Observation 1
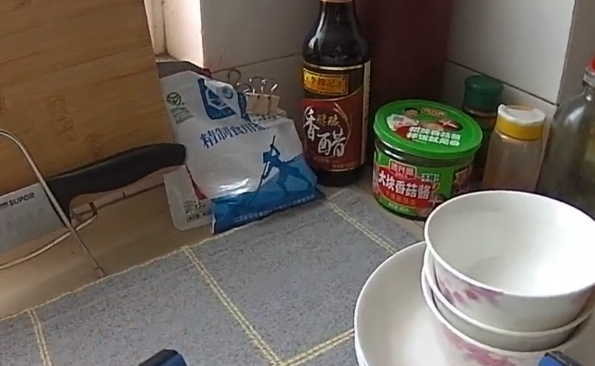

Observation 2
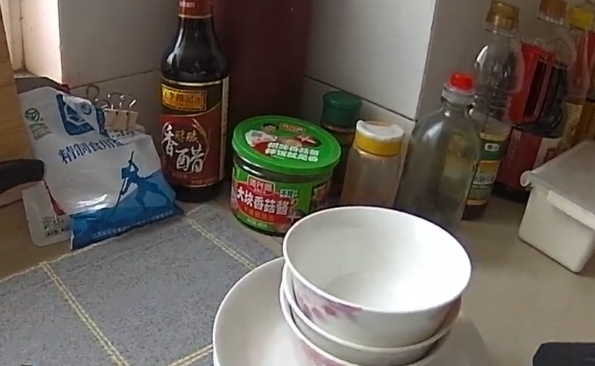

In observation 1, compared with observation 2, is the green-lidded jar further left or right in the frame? Right
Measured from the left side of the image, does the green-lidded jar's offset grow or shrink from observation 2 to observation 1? Grow
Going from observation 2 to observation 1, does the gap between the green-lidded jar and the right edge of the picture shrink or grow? Shrink
